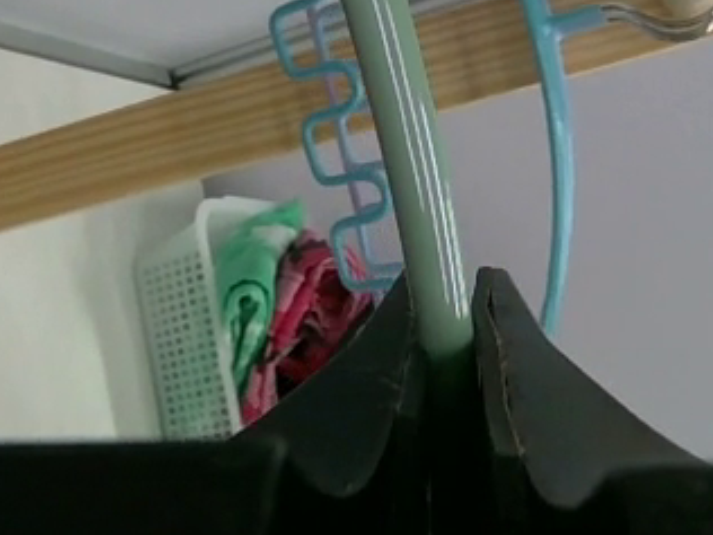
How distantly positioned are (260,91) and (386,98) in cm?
37.0

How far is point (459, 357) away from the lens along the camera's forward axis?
0.344 ft

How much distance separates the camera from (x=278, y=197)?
110.5 cm

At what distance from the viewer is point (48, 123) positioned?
0.839 meters

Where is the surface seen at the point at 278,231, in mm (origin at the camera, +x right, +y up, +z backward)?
(-76, 38, -898)

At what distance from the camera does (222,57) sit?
108.7 centimetres

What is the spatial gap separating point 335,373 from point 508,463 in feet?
0.104

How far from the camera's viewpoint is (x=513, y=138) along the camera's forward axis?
988 millimetres

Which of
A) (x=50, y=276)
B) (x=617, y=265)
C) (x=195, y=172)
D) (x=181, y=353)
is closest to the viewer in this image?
(x=195, y=172)

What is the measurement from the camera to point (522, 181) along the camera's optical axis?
0.987 m

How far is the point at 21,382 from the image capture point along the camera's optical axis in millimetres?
745

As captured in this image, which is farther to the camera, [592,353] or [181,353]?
[592,353]

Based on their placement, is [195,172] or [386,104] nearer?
[386,104]

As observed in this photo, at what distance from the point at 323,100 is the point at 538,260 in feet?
1.945

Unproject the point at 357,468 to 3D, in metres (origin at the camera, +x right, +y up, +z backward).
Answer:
(0.000, -0.015, -0.071)

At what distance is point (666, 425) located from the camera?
37.18 inches

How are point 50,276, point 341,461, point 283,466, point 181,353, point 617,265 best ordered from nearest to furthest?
point 283,466 → point 341,461 → point 50,276 → point 181,353 → point 617,265

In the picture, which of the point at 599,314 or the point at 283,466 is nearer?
the point at 283,466

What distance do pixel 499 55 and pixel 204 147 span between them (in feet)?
0.536

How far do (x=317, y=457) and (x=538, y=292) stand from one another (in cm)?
93.6

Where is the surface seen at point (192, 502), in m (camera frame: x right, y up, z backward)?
(-0.006, -0.009, -0.035)

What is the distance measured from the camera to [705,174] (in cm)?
91.1

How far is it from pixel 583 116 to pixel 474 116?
126 mm
